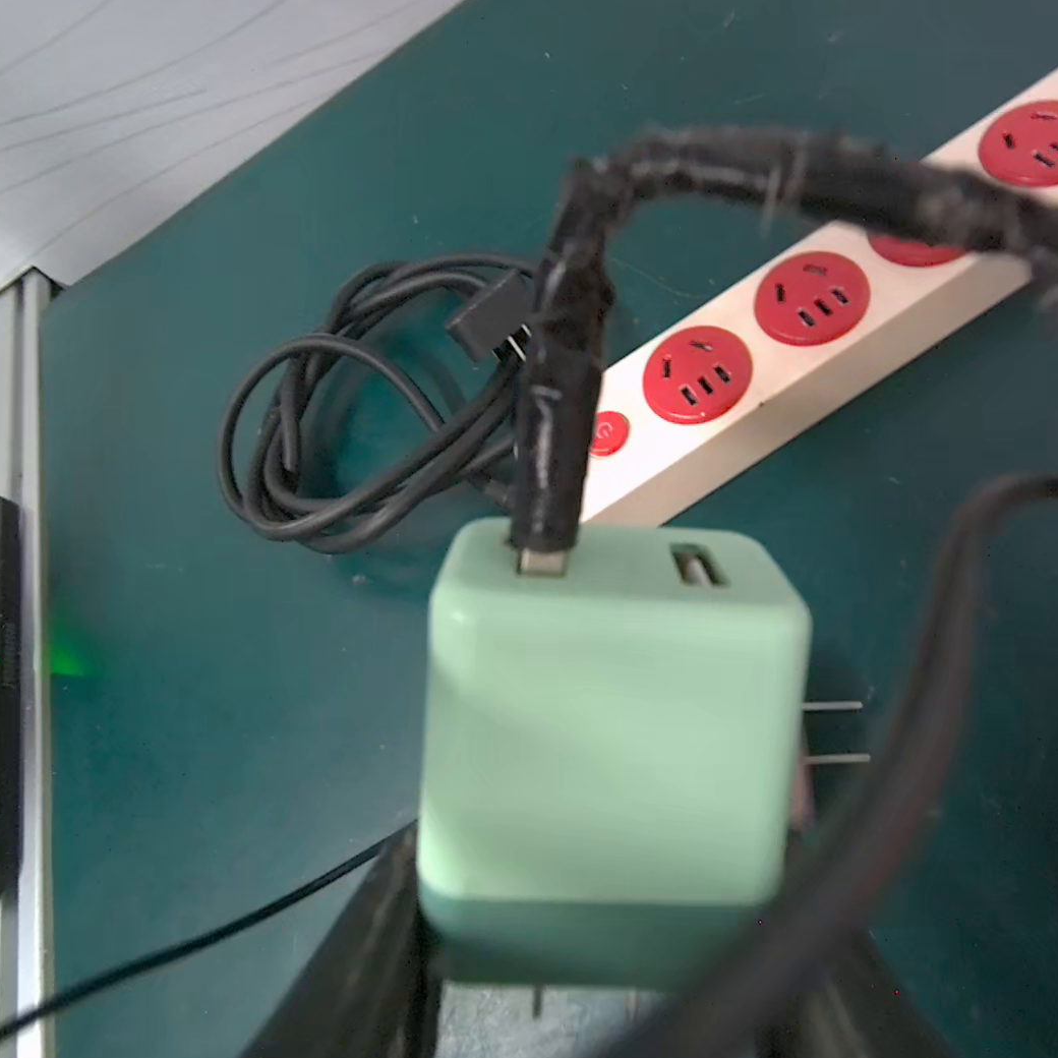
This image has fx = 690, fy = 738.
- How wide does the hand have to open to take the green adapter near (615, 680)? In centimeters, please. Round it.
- About 4 centimeters, judging by the image.
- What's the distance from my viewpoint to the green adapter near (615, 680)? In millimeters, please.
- Looks like 71 millimeters.
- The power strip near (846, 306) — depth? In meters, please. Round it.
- I'd estimate 0.23 meters.
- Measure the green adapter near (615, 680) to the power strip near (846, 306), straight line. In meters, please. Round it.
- Best guess: 0.19 meters.
